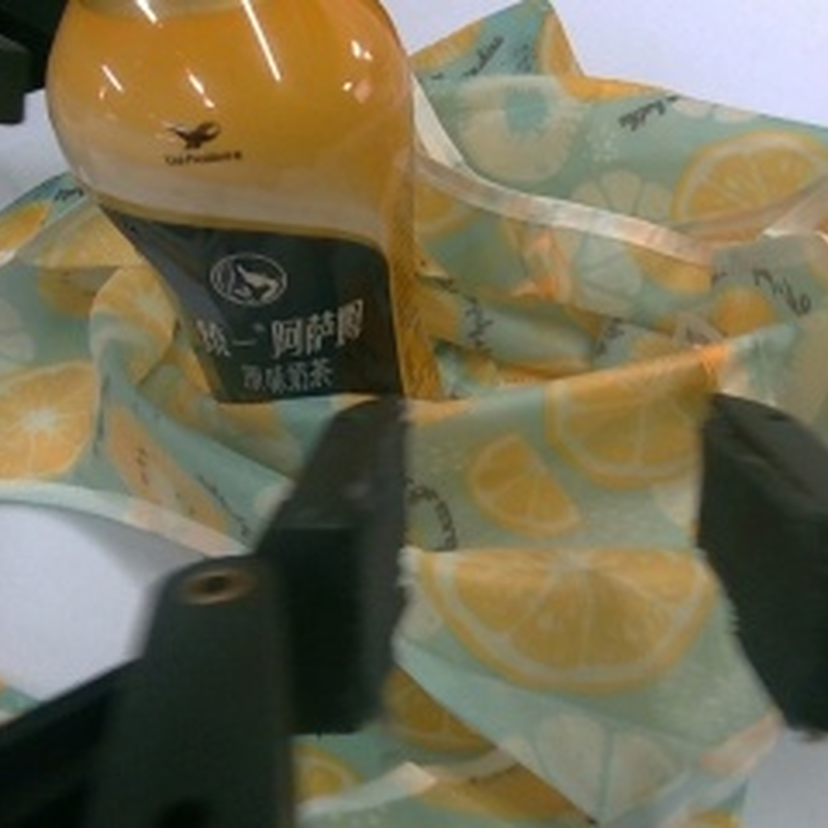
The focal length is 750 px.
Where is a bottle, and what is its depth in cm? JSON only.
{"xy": [232, 101], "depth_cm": 10.8}
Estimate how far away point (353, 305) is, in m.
0.142
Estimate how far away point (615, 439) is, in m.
0.158
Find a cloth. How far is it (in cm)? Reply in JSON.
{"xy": [688, 250], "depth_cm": 21.4}
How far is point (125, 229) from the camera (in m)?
0.124
